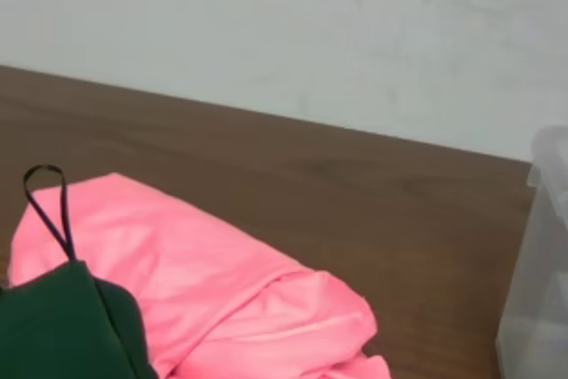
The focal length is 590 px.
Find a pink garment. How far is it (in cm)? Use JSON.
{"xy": [258, 325], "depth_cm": 27.4}
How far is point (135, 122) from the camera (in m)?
0.547
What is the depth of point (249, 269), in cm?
30.6
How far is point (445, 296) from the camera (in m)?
0.407
